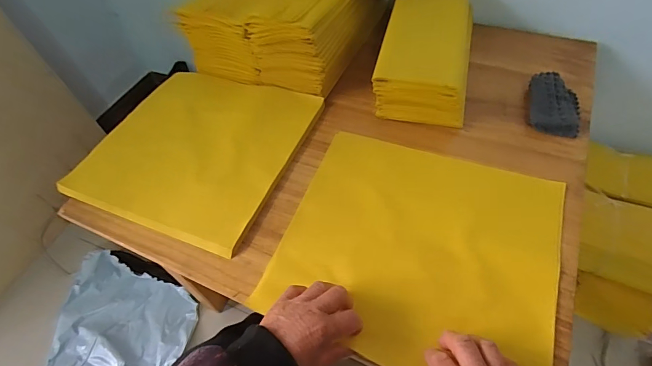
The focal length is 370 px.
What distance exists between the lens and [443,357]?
336mm

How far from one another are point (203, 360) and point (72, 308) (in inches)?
31.24

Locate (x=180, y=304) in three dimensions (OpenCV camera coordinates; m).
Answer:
(-0.354, 0.297, 0.894)

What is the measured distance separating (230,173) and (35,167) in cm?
79.3

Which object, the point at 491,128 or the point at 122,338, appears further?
the point at 122,338

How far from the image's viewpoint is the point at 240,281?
445mm

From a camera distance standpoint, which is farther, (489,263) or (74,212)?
(74,212)

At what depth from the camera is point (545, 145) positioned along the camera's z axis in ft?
1.720

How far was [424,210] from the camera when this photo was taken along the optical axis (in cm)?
47.0

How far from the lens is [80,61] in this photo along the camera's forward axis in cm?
109.3

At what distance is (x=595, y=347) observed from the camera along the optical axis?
76.0cm

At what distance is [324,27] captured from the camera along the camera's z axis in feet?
1.829

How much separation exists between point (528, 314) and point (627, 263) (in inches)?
16.92

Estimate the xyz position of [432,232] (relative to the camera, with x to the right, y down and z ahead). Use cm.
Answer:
(13.2, 6.2, 45.7)

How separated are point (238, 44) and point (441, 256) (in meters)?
0.451

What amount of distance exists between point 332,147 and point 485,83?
0.937ft

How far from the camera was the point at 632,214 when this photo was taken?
65.9 cm

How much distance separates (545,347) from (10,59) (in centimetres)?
122.0

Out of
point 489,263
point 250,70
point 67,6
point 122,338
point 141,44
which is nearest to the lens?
point 489,263

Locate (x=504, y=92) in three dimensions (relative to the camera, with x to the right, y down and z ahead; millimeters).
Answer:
(289, -147, 594)

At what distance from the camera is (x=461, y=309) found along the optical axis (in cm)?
40.6

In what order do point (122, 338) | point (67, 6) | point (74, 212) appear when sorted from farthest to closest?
point (67, 6), point (122, 338), point (74, 212)

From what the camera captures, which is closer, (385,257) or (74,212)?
(385,257)
